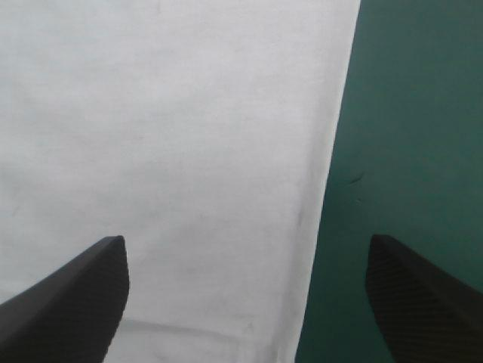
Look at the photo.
how far is the cover at x=181, y=166 off the gripper centerline, left or right? Give it in cm. Write numbers in words.
three centimetres left

How far ahead along the tool axis is the cover at x=181, y=166 from the TCP? Give it in cm. Write numbers in words.
eight centimetres

In the gripper frame, what is the left/right and up/down move toward the shirt at x=167, y=151? Give it in cm. Write numbers in words.
four centimetres left; one centimetre up

how far do I still have to push forward to be even with the shirt at x=167, y=151
Give it in cm. Write numbers in words.
eight centimetres

